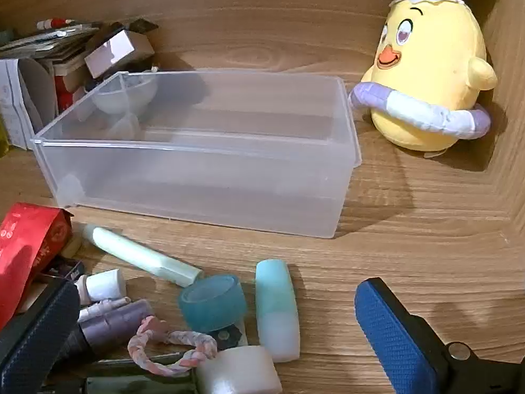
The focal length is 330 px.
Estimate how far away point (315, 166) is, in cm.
19.9
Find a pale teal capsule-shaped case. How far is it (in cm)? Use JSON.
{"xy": [277, 318], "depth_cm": 17.7}
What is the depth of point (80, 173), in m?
0.261
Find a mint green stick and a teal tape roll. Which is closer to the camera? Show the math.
Mint green stick: pixel (143, 254), depth ≈ 22.7 cm
Teal tape roll: pixel (212, 305), depth ≈ 17.0 cm
Depths: 17.0 < 22.7
Answer: teal tape roll
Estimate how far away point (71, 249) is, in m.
0.243
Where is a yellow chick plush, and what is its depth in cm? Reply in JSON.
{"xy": [429, 77], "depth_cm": 24.3}
